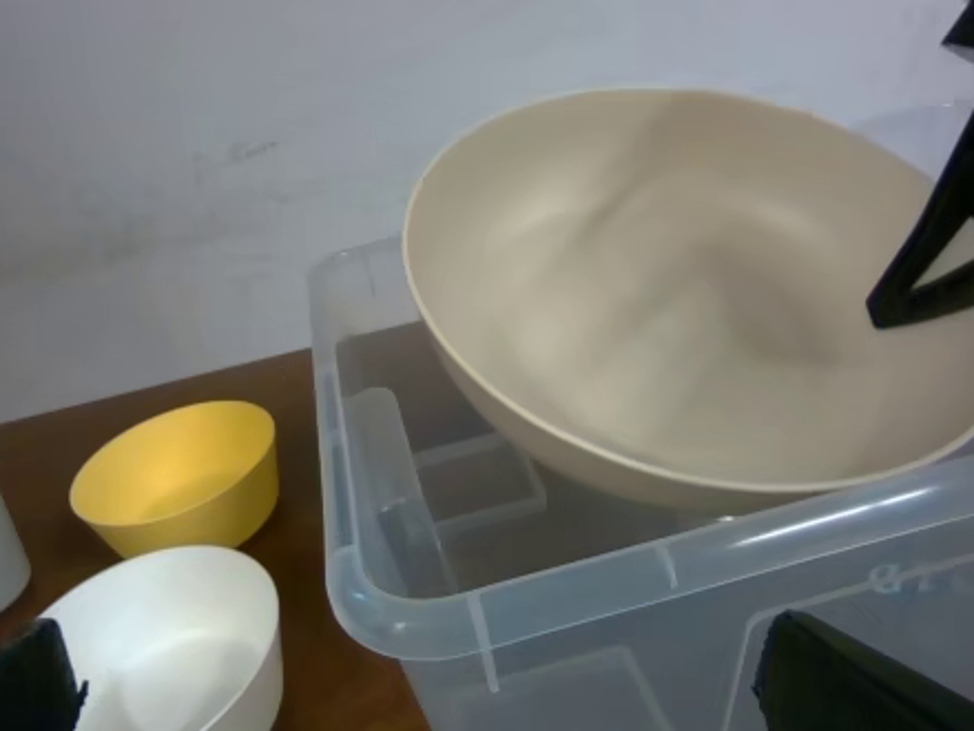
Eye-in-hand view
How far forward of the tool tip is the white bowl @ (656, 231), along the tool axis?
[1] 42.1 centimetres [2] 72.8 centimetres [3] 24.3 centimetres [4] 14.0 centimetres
3
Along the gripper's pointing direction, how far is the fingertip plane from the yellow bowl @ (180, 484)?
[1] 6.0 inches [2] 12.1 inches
2
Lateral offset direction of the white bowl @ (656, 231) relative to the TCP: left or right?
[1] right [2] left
1
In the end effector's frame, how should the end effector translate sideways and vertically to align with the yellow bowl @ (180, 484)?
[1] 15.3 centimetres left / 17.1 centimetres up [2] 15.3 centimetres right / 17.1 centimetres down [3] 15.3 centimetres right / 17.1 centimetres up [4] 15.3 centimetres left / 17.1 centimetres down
4
